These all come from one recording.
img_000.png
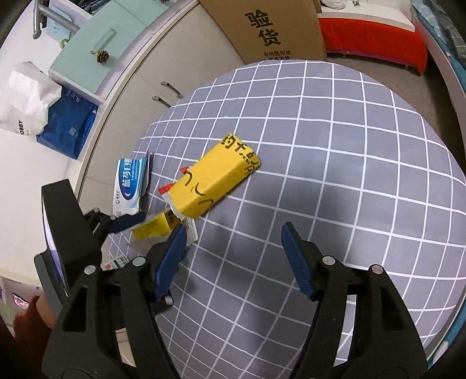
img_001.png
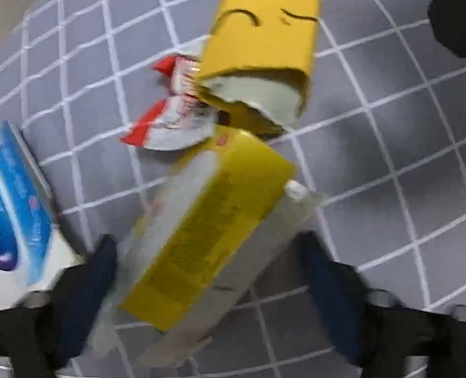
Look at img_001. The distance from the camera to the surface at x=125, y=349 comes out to 0.140 m.
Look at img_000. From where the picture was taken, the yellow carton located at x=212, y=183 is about 0.164 m away.
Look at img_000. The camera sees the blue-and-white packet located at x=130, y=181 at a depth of 0.286 m.
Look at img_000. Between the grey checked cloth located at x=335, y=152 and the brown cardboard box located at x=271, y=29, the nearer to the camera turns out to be the grey checked cloth.
